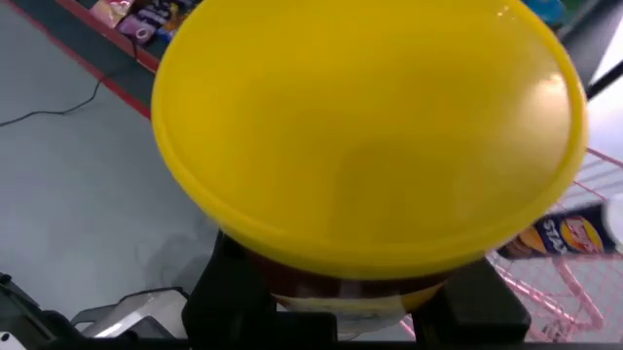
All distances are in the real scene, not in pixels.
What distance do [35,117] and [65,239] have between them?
0.568m

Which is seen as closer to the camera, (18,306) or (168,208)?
(18,306)

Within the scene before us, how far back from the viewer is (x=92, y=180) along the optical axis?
122.7cm

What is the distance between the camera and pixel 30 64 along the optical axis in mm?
1395

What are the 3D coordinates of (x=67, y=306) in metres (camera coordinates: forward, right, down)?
(1.072, -0.807, 0.445)

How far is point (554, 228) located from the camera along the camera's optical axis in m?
0.442

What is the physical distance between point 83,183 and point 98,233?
0.218 metres

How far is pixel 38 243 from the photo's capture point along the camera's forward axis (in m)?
1.149

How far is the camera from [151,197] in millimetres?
1197

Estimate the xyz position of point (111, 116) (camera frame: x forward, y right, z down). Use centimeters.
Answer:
(131.4, -81.0, -23.9)

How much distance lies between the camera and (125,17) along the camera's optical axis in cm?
88.9

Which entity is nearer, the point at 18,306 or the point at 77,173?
the point at 18,306

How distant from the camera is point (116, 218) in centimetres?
117.8

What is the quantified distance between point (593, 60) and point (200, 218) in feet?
3.677

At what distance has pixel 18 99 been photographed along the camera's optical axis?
4.401ft

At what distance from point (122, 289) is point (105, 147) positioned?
1.823 ft

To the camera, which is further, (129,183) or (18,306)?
(129,183)

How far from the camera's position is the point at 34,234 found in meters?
1.160

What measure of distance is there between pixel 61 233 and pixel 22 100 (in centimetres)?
62.9

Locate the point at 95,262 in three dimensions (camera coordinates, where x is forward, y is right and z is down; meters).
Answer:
(1.126, -0.749, 0.313)

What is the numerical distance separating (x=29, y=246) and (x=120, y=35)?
842mm
